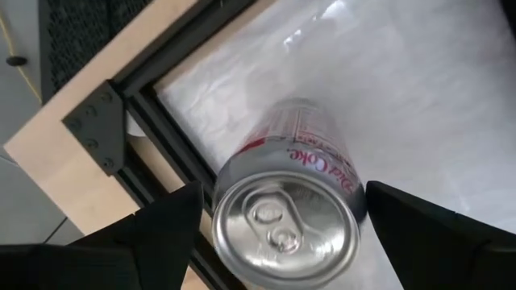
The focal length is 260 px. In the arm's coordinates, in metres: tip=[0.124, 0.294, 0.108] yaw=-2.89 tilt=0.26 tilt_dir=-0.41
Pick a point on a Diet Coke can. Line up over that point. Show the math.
Diet Coke can: pixel (284, 217)
Going straight down, the gripper lands at: (284, 193)
Offset right in the picture ~ 0.002 m
Offset up in the picture ~ -0.001 m
Picture right, in the arm's axes = (cos(yaw), sin(yaw)) = (cos(-2.89), sin(-2.89)) = (-0.969, -0.249)
Picture up, in the arm's axes = (-sin(yaw), cos(yaw)) = (0.249, -0.969)
Move = offset right * picture right + offset up * picture up = 0.002 * (-0.969, -0.249) + (-0.001) * (0.249, -0.969) = (-0.002, 0.000) m
Goal = tip + move = (0.124, 0.294) + (-0.002, 0.000) = (0.122, 0.294) m
Length of the move = sqrt((-0.002)**2 + 0.000**2) = 0.002 m
Lined up before the move (within 0.02 m)? 0.002 < 0.02, so yes
